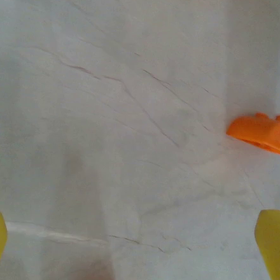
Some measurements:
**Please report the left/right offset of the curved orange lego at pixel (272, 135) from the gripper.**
9.1 centimetres right

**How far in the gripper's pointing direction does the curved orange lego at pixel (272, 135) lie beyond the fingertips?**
~7.2 centimetres

